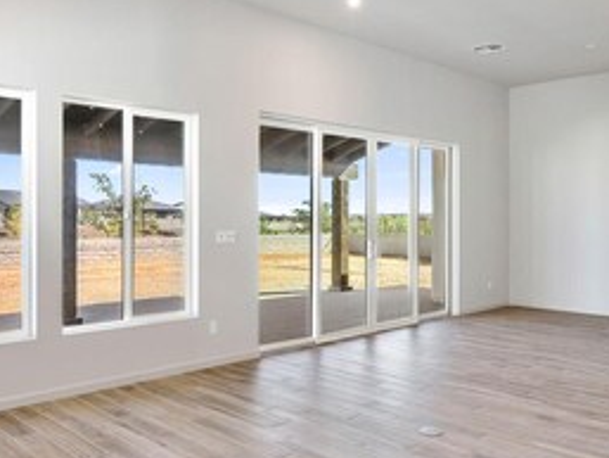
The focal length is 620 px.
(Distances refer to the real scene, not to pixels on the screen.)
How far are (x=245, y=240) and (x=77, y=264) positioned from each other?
1.61 metres

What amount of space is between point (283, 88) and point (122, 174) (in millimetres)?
1959

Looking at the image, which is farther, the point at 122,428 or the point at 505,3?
the point at 505,3

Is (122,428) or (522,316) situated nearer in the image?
(122,428)

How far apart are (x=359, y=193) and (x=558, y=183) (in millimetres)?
3380

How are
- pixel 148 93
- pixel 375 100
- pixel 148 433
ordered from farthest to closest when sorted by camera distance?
pixel 375 100 > pixel 148 93 > pixel 148 433

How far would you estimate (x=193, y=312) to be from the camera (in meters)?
5.62

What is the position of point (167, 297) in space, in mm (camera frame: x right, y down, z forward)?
(-1215, 611, 5574)

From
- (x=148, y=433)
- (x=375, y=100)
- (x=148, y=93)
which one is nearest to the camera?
(x=148, y=433)

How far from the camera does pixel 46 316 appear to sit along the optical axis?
4.65m

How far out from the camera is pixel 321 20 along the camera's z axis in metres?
6.46

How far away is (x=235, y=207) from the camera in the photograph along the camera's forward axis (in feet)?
19.4

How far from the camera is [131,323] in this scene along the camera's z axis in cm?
517

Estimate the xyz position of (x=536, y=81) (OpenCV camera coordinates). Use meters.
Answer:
(3.41, -2.15, 9.00)

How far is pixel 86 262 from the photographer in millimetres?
5036

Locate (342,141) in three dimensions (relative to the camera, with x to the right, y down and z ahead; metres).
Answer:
(0.45, -1.01, 7.17)

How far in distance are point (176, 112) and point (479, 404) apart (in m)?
3.46

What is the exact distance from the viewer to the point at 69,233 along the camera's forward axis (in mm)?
4921

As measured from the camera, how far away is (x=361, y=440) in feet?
12.5

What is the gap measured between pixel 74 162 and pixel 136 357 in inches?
65.0

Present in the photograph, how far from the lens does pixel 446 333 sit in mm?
7262

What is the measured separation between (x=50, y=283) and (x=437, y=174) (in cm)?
553

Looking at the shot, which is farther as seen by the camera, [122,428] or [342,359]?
[342,359]
